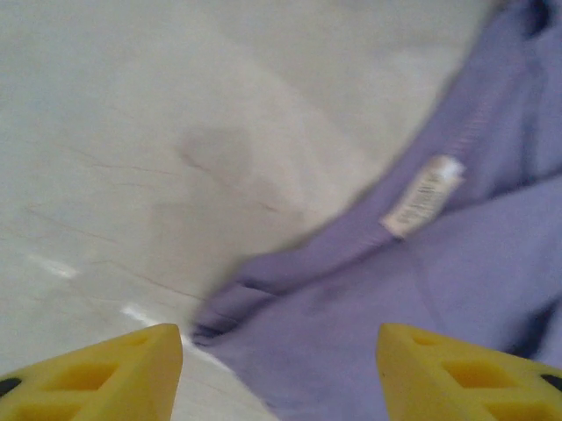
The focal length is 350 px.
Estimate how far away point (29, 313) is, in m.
0.139
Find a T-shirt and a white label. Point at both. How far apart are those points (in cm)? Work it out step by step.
T-shirt: at (369, 324), depth ≈ 16.4 cm
White label: at (423, 195), depth ≈ 15.9 cm
Offset across the image ≈ 6.6 cm
Depth offset = 16.4 - 15.9 = 0.5 cm
Total distance = √(offset across the image² + depth offset²) = √(6.6² + 0.5²) = 6.6 cm
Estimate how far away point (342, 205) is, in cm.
15.4
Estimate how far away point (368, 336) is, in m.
0.165
